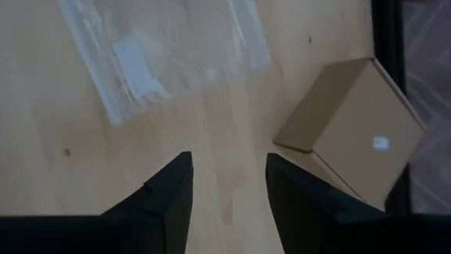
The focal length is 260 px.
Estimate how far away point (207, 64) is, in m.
0.224
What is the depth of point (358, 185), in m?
0.228
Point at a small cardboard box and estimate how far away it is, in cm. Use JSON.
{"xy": [350, 134], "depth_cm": 22.0}
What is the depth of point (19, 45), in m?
0.176
